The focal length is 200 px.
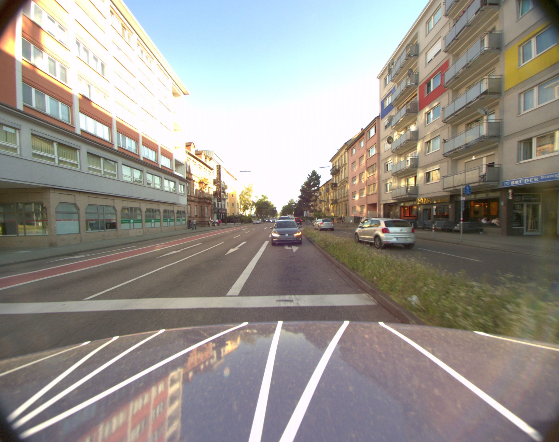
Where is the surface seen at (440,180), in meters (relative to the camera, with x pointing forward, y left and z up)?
(17.43, -14.19, 3.74)

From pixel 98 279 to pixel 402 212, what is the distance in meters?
27.2

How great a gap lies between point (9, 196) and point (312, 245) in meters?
20.3

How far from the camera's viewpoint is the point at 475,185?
13.3 meters

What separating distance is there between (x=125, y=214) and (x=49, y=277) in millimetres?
15058

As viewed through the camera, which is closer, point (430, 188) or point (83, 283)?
point (83, 283)

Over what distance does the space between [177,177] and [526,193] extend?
34.8 m

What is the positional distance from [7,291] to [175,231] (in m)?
23.1

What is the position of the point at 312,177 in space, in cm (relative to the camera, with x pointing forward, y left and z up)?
(5948, -959, 1373)

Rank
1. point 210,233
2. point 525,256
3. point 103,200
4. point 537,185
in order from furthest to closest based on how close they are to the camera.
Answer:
point 210,233
point 103,200
point 537,185
point 525,256

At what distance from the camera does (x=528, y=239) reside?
11.5 meters

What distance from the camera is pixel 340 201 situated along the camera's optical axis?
45368 mm

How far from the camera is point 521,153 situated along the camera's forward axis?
11694 mm

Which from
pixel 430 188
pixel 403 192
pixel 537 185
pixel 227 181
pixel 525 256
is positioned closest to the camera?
pixel 525 256

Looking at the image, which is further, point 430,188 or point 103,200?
point 430,188

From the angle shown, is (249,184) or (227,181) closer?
(227,181)

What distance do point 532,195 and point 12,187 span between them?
32.3m

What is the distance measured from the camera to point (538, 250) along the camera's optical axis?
8772 mm

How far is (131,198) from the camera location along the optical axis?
65.1 feet

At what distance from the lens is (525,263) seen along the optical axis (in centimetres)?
680

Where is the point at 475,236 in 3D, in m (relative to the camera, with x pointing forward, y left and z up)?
(13.62, -13.53, -0.92)

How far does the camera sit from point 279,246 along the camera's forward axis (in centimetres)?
1172

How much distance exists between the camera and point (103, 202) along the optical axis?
675 inches
